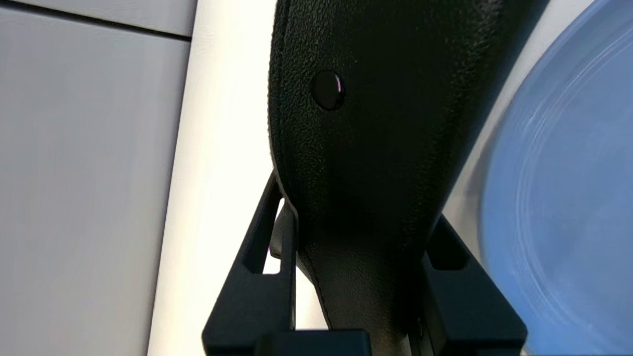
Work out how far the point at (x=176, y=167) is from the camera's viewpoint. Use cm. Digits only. 23.2
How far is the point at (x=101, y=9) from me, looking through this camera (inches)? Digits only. 5.9
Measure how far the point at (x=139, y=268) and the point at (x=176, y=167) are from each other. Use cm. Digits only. 8.3
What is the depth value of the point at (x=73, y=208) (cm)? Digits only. 17.6
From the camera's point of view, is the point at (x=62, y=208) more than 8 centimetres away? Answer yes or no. Yes
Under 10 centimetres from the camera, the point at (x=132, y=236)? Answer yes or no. No
